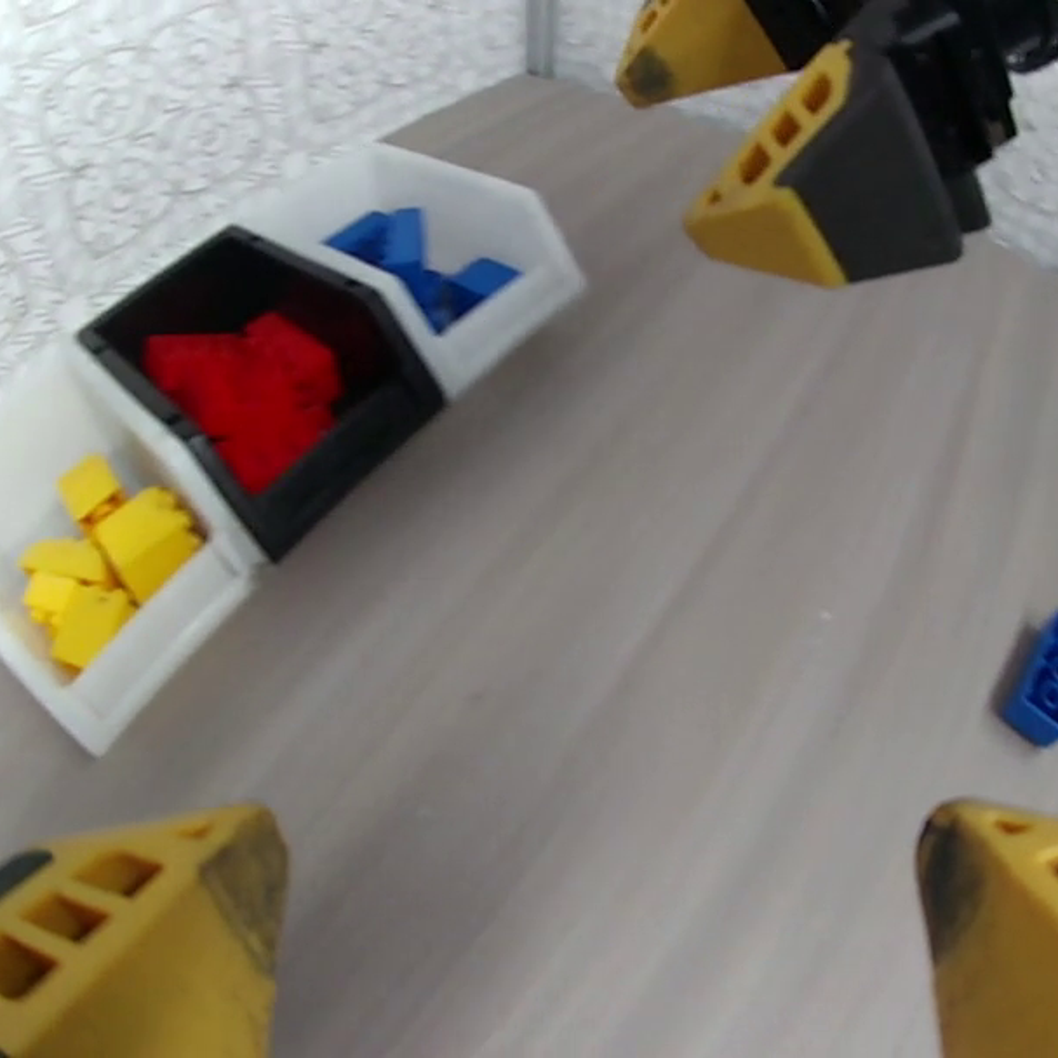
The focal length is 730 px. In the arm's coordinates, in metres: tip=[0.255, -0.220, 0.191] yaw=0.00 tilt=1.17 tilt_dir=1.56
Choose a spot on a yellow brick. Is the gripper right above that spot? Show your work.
Yellow brick: at (96, 611)
Spot straight below the gripper: (577, 949)
Gap right in the image ~ -0.218 m
Gap up in the image ~ 0.111 m
Image right, in the arm's axes = (cos(yaw), sin(yaw)) = (cos(0.00), sin(0.00)) = (1.000, 0.000)
Image up, in the arm's axes = (-sin(yaw), cos(yaw)) = (0.000, 1.000)
Move = gap right * image right + gap up * image up = -0.218 * (1.000, 0.000) + 0.111 * (0.000, 1.000) = (-0.218, 0.111) m
Target = tip + move = (0.255, -0.220) + (-0.218, 0.111) = (0.037, -0.109) m
Distance to move = sqrt((-0.218)**2 + 0.111**2) = 0.245 m
Lined up (within 0.02 m)? 0.245 >= 0.02, so no
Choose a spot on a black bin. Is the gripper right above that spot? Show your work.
Black bin: at (237, 277)
Spot straight below the gripper: (577, 949)
Gap right in the image ~ -0.208 m
Gap up in the image ~ 0.326 m
Image right, in the arm's axes = (cos(yaw), sin(yaw)) = (cos(0.00), sin(0.00)) = (1.000, 0.000)
Image up, in the arm's axes = (-sin(yaw), cos(yaw)) = (0.000, 1.000)
Move = gap right * image right + gap up * image up = -0.208 * (1.000, 0.000) + 0.326 * (0.000, 1.000) = (-0.208, 0.326) m
Target = tip + move = (0.255, -0.220) + (-0.208, 0.326) = (0.047, 0.106) m
Distance to move = sqrt((-0.208)**2 + 0.326**2) = 0.387 m
Lined up (within 0.02 m)? 0.387 >= 0.02, so no
